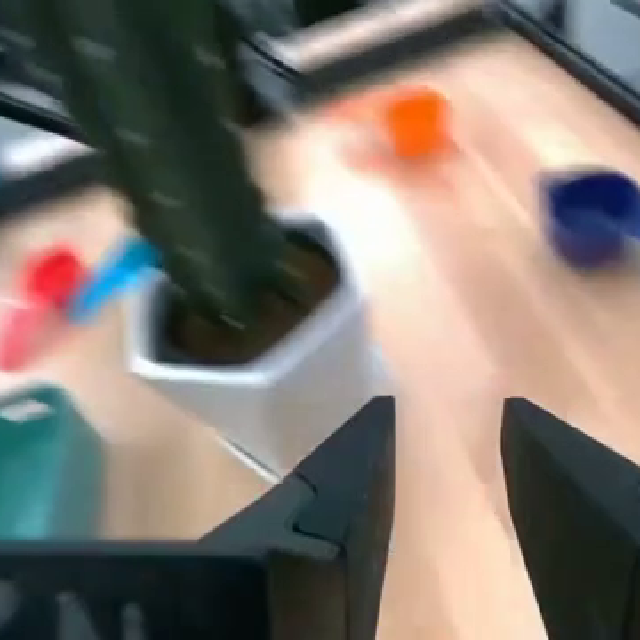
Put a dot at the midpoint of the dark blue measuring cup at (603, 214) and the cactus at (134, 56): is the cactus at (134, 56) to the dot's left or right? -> Left
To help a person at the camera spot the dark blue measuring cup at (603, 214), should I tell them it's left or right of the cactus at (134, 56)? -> Right
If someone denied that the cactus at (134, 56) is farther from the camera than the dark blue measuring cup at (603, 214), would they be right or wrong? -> Right
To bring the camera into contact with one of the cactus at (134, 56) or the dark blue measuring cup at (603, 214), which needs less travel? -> The cactus
